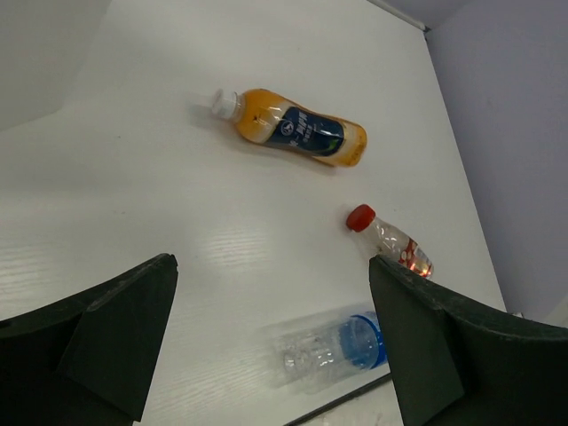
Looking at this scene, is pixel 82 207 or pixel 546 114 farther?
pixel 546 114

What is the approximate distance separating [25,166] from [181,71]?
19.8 centimetres

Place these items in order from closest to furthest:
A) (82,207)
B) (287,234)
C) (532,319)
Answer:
(82,207)
(287,234)
(532,319)

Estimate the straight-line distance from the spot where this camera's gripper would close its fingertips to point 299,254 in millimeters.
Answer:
295

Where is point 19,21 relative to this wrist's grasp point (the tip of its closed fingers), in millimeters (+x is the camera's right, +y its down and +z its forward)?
(-129, -115, 25)

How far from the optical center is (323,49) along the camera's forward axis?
587mm

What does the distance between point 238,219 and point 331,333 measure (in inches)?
7.38

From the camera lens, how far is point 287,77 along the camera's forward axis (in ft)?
1.69

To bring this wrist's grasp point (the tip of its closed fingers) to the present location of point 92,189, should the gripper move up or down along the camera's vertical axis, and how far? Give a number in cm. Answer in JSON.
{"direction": "up", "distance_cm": 4.3}

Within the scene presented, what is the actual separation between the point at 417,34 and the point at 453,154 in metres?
0.32

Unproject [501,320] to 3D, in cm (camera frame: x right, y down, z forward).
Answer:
(4.5, 2.2, 7.2)

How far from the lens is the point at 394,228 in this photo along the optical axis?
1.655 feet

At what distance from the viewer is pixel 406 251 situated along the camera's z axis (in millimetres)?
500

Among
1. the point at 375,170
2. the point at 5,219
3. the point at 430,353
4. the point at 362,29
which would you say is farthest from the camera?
the point at 362,29

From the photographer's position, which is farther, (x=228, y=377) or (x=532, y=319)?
(x=532, y=319)

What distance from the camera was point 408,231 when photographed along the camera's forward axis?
0.60 m

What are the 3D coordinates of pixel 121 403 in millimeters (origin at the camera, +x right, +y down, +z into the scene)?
(-47, 53, 98)

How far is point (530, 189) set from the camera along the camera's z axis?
73.9cm

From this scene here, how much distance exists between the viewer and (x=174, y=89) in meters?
0.39

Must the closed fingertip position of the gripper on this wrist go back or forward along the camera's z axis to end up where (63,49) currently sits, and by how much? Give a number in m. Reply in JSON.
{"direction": "forward", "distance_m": 0.071}

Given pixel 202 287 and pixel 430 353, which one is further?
pixel 202 287

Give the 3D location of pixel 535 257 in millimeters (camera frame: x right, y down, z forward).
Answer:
(533, 85, 734)

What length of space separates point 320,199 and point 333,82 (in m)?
0.22

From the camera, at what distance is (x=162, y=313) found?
0.426ft

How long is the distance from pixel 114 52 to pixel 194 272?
0.808 ft

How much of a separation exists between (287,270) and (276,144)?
6.12 inches

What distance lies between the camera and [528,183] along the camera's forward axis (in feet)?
2.44
